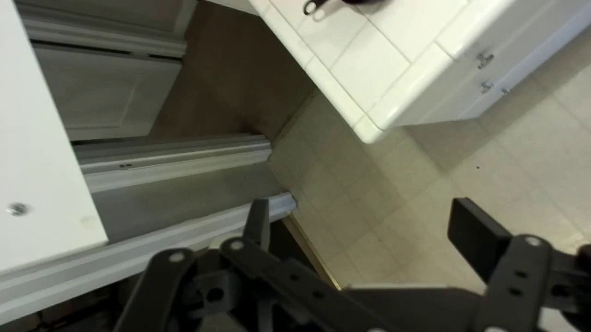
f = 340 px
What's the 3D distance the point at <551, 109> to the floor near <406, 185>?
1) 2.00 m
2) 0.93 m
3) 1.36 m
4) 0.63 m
4
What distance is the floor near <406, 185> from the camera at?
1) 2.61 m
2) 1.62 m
2
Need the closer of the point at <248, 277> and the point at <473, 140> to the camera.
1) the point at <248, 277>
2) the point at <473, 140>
1
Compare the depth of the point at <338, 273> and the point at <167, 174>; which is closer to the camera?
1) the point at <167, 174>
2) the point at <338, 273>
1
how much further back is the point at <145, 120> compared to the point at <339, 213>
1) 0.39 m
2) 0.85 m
2
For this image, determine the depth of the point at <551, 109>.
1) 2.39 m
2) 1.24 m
2
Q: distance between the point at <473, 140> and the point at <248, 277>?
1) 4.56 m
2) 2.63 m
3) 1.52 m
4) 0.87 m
3
